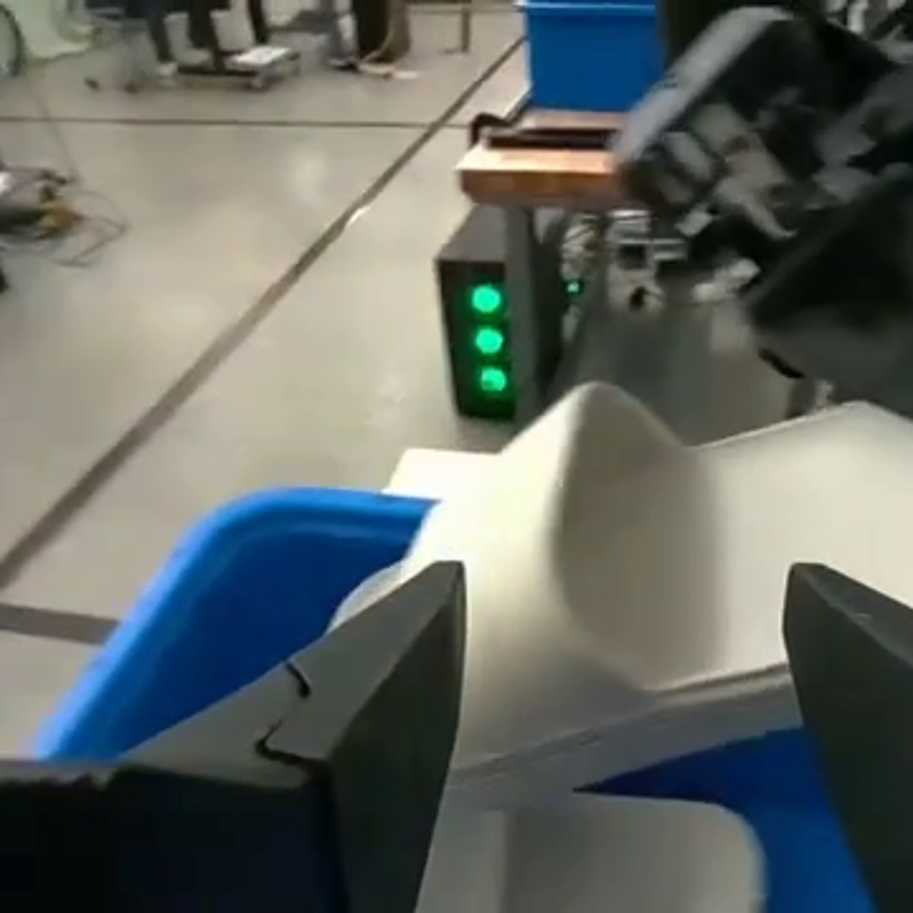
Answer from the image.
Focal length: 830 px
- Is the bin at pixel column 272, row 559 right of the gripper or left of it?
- Left.
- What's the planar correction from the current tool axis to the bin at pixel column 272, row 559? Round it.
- Left by 16 centimeters / down by 13 centimeters.
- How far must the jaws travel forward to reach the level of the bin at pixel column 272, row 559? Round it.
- 27 centimeters.
